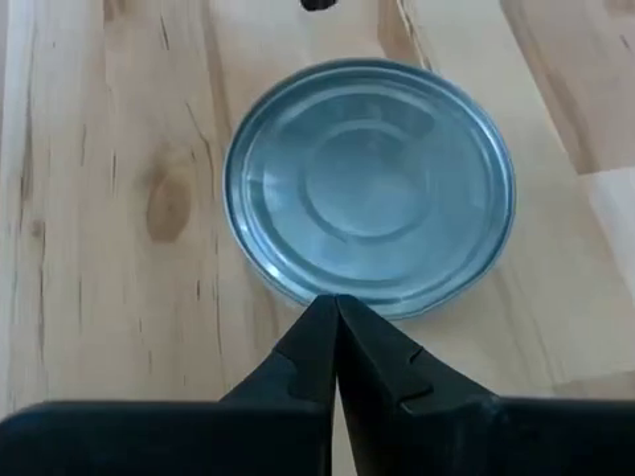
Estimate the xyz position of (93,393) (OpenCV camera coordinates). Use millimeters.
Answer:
(-74, 52, 137)

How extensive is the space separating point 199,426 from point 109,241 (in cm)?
13.9

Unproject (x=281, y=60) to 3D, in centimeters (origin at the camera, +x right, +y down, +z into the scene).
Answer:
(-1.6, -7.6, 18.3)

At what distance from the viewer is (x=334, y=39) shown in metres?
0.19

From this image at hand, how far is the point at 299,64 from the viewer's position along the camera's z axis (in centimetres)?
18.2

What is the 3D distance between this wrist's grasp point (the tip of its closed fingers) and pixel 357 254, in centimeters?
2.7

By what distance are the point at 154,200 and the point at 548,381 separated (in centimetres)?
15.1

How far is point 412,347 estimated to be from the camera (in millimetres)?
76

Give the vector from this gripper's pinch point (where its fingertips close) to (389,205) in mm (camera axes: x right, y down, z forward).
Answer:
(17, -30, 24)

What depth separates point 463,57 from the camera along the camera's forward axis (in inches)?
7.24

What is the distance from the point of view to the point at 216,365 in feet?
0.46

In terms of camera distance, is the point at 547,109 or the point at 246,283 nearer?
the point at 246,283

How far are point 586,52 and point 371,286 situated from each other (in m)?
0.15

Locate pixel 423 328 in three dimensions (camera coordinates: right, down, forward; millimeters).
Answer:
(36, 31, 146)

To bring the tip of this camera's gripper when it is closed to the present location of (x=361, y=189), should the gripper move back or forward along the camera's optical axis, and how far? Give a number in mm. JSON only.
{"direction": "forward", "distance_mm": 26}

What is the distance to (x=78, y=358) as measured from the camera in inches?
5.56

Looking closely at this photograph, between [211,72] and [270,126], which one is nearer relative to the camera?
[270,126]

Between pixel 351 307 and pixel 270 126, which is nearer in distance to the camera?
pixel 351 307

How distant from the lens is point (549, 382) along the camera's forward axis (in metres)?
0.14

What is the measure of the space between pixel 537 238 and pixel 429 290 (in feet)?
0.19

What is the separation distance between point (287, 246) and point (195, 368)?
5.3 cm

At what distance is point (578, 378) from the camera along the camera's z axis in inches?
5.55

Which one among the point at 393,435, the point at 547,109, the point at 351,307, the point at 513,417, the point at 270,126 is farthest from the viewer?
the point at 547,109

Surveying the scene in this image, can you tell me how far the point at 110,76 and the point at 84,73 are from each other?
0.01 m

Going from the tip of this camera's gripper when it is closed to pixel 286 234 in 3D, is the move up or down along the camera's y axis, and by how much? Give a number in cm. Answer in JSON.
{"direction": "up", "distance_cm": 2.1}

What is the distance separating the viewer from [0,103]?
0.17 meters

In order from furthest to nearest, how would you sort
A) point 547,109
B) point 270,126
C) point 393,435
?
point 547,109
point 270,126
point 393,435
